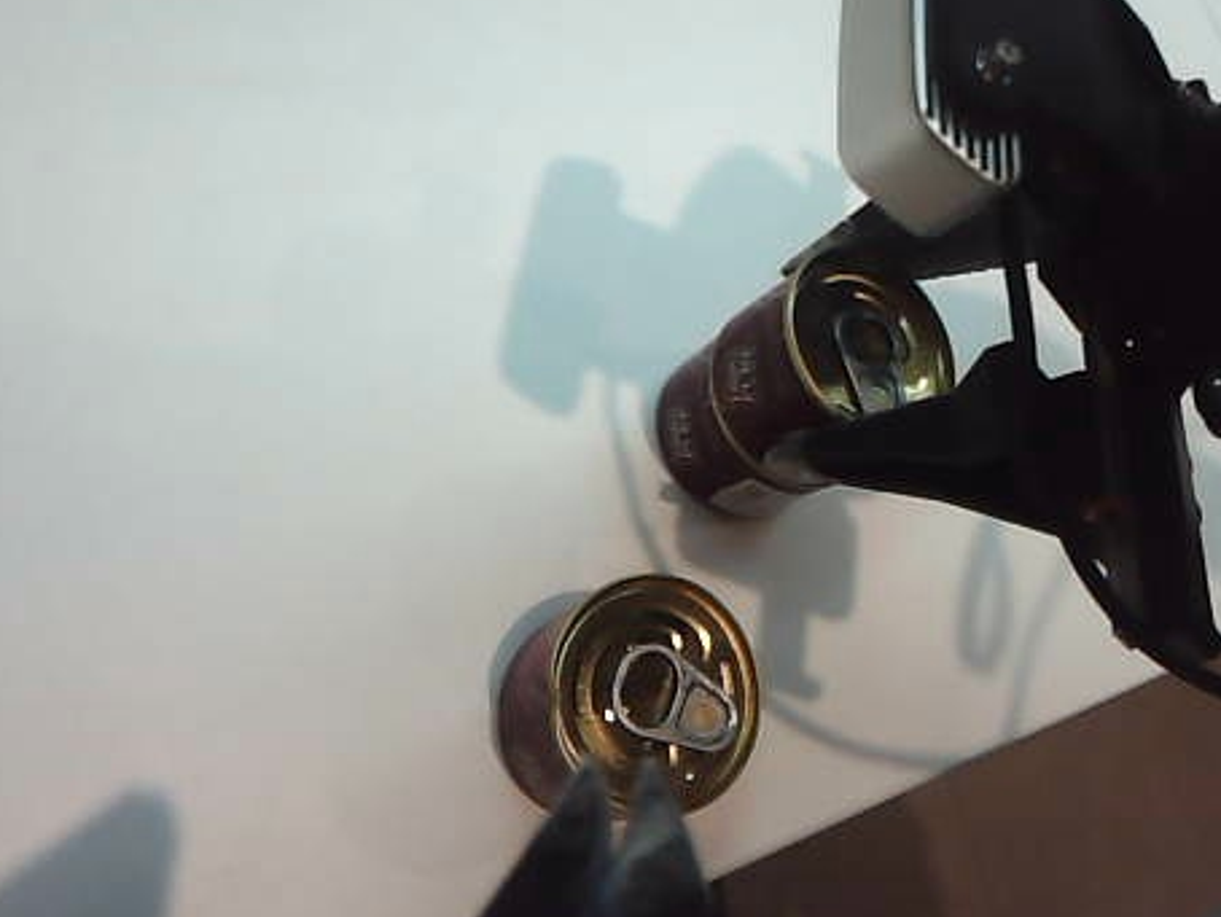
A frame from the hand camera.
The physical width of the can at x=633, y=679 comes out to 6.2 cm.
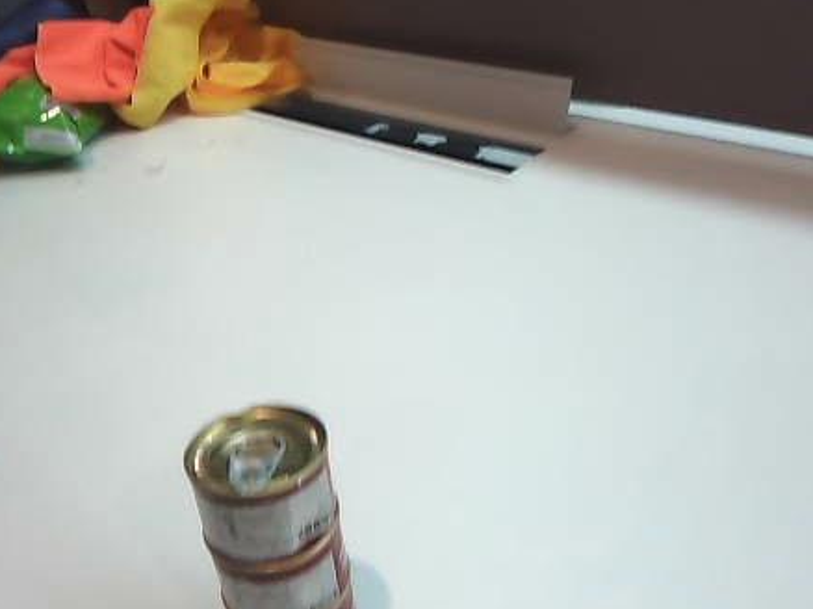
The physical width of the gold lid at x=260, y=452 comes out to 5.3 cm.
